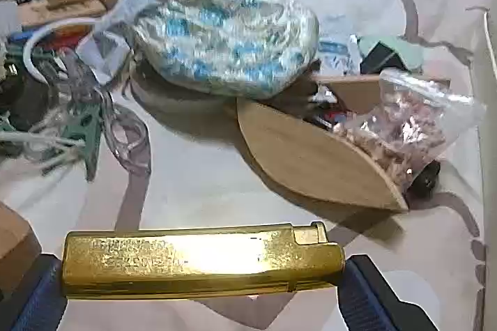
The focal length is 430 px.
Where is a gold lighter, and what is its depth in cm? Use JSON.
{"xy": [201, 261], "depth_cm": 11.4}
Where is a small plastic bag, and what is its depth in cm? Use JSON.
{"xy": [410, 122], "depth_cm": 19.6}
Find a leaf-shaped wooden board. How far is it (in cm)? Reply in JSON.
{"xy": [313, 150], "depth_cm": 19.6}
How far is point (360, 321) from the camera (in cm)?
10.0
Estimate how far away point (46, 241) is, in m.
0.19
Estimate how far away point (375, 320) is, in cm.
8.8
